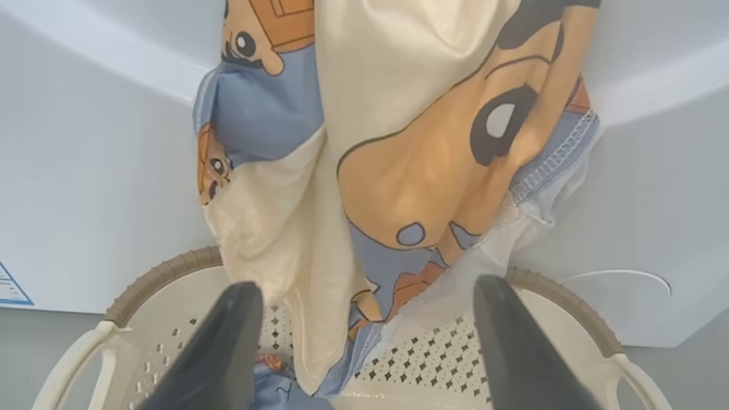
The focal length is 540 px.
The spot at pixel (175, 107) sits 24.3 centimetres from the camera.
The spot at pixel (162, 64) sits 23.6 centimetres from the camera.
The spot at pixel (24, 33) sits 21.2 centimetres from the camera.
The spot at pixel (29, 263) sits 33.9 centimetres from the camera.
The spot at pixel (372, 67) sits 18.3 centimetres from the camera.
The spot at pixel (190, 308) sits 32.2 centimetres from the camera.
